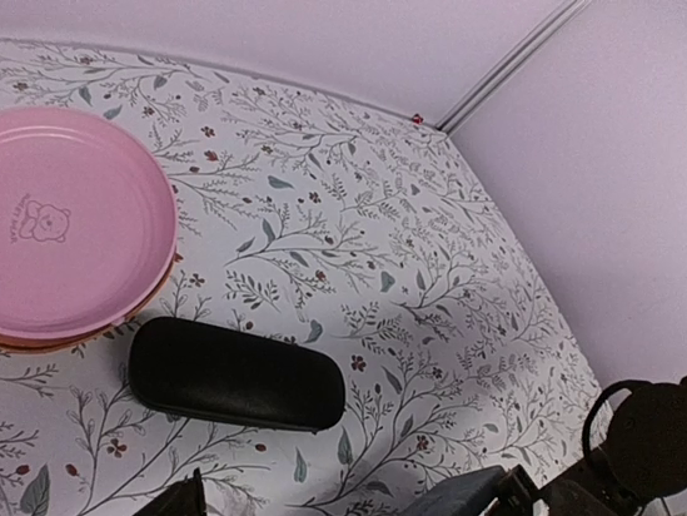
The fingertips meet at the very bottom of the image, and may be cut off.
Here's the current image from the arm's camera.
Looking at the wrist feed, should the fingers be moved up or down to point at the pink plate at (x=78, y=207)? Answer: up
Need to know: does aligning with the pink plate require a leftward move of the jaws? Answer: yes
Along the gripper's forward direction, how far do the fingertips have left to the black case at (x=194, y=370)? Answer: 0.142 metres
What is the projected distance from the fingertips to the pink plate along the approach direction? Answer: 0.198 metres
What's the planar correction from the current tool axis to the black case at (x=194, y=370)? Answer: left by 0.113 metres and down by 0.063 metres
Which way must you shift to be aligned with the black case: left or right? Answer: left
